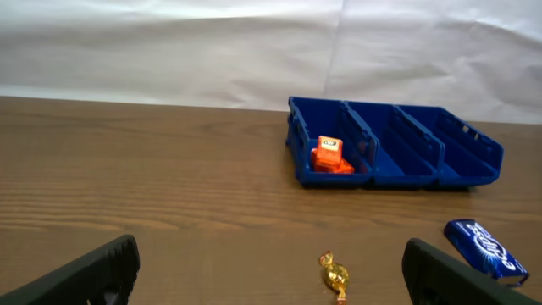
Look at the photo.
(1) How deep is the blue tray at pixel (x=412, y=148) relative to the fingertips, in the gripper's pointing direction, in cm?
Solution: Approximately 33.7 cm
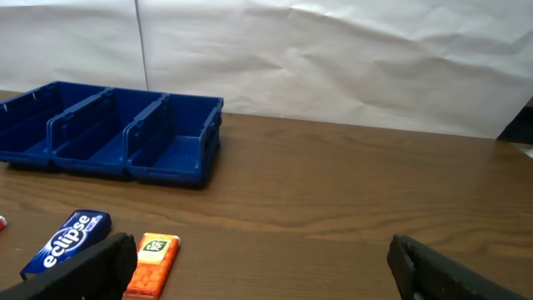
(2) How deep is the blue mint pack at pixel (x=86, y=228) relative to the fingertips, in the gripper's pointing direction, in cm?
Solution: Approximately 12.7 cm
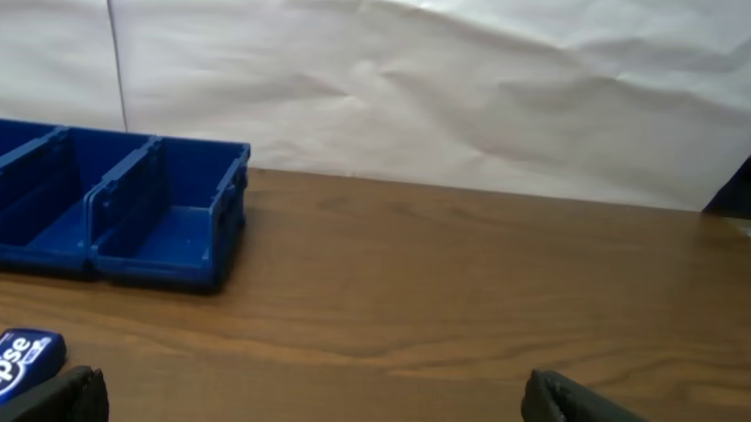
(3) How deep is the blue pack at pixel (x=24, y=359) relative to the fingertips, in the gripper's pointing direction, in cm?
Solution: Approximately 12.7 cm
